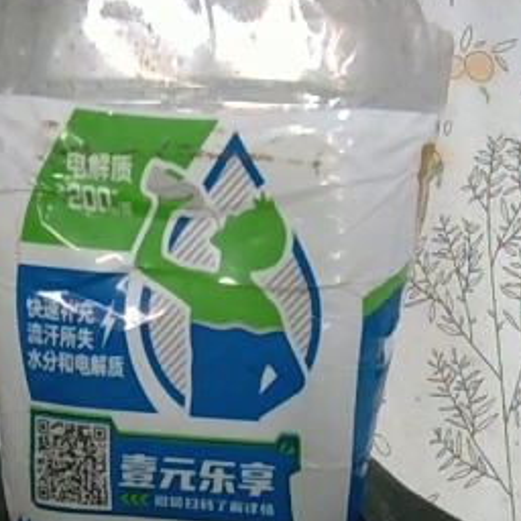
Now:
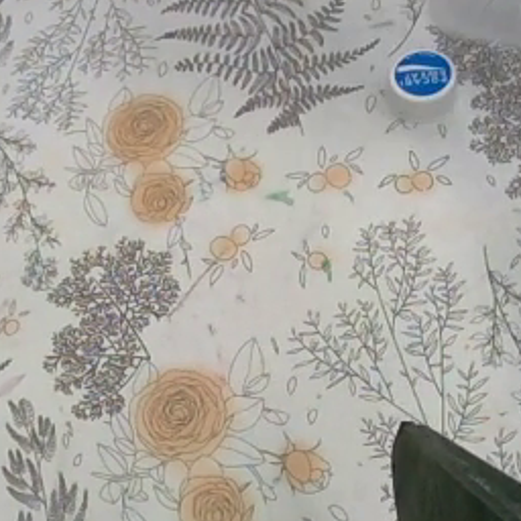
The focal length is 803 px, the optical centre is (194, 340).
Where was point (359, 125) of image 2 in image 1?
[519, 12]
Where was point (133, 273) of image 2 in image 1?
hidden
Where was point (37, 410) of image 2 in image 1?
hidden
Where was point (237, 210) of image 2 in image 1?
hidden
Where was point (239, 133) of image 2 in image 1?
out of view
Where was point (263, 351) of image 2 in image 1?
hidden
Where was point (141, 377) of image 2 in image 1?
hidden
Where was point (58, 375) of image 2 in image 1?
hidden
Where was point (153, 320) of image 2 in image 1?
hidden
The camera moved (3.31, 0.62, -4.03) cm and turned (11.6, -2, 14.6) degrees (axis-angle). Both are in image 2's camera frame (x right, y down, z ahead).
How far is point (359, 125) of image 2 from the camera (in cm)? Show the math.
Match in image 1: (519, 12)
Lens distortion: small
With the camera's turn undone = (519, 12) rotated by (-11.6, 2, -14.6) degrees = (460, 116)
Shift in x = 460 - 359 = 101 px
Pixels from centre = 460 - 194 = 266 px
Depth = (focal length * move right - pixels from centre * move ahead) / shift = (803 * 3.31 - 266 * (-4.03)) / 101 = (2657.93 - (-1071.98)) / 101 = 3729.91 / 101 = 36.9 cm
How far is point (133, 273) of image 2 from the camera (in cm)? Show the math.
Match in image 1: hidden, so can't triangulate
Estimated depth ~ 36.0 cm
